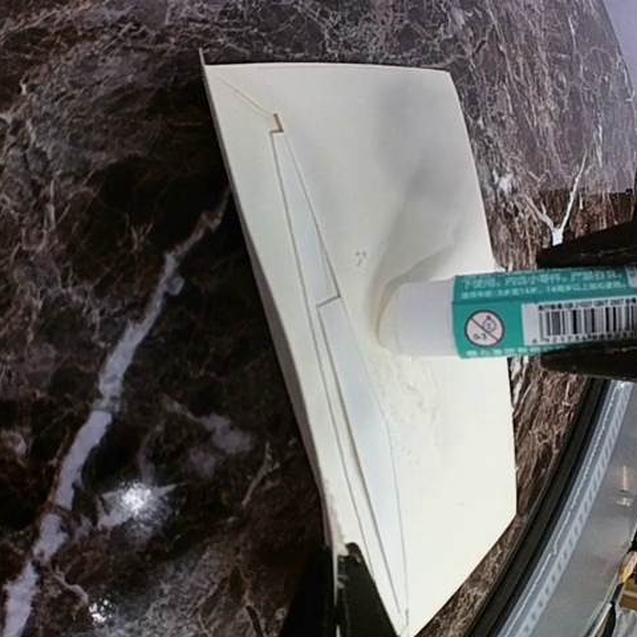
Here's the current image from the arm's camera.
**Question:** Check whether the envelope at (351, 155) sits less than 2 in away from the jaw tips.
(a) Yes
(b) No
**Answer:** (b)

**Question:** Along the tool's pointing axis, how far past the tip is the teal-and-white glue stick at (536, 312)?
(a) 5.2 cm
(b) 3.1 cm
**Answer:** (b)

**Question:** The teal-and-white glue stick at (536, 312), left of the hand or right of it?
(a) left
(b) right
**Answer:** (b)

